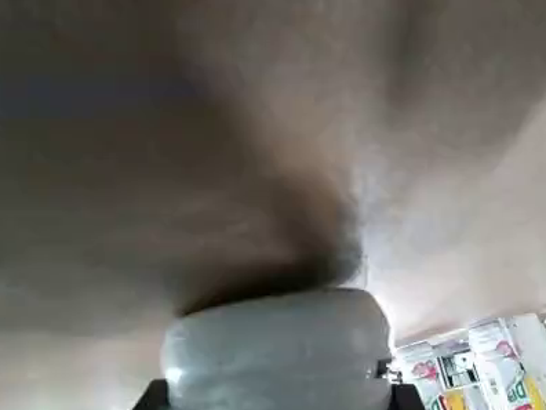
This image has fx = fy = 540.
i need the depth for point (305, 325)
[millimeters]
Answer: 118 millimetres.
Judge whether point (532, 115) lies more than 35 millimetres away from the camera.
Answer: Yes.
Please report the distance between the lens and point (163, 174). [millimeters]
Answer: 65 millimetres.
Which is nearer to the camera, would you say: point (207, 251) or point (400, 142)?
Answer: Point (400, 142).
